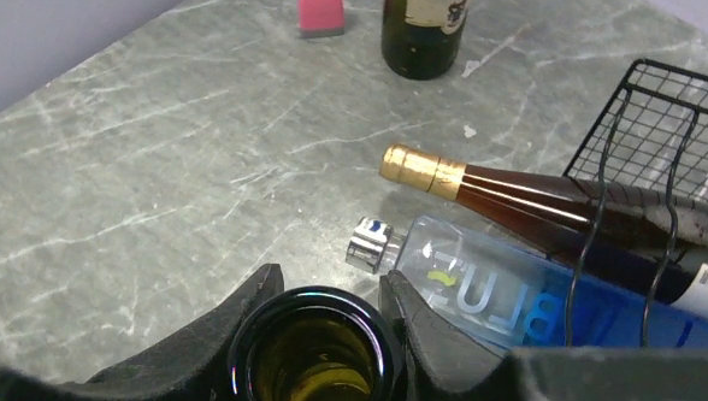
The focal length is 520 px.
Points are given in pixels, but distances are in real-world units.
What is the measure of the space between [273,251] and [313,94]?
16.1 centimetres

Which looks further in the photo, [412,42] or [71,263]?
[412,42]

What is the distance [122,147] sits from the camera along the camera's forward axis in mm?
457

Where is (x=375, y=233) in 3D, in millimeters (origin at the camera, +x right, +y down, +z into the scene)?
(13, 21, 338)

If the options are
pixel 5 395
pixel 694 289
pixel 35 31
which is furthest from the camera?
pixel 35 31

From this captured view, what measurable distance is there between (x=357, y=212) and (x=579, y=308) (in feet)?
0.595

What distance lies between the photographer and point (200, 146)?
458 mm

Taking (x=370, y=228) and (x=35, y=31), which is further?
(x=35, y=31)

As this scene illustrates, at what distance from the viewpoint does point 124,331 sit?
374mm

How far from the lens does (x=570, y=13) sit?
544mm

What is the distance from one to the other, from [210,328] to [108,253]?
35.0cm

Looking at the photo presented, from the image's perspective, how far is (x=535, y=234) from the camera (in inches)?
14.42

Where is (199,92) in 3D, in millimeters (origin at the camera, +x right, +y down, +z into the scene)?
(-144, -101, 490)

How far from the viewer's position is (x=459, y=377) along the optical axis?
7.0cm

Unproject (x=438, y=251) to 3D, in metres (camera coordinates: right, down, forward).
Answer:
(0.052, 0.031, 0.321)

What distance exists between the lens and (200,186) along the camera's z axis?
43.7cm

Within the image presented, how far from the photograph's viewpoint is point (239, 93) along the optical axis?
19.24 inches

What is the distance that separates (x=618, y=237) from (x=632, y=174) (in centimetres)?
12.9

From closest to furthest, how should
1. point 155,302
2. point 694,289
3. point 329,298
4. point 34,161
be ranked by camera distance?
point 329,298 < point 694,289 < point 155,302 < point 34,161

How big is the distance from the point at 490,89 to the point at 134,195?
33.1cm

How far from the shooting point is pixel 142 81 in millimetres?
497

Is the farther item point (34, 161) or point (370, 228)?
point (34, 161)

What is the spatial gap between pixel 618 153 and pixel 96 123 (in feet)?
1.521
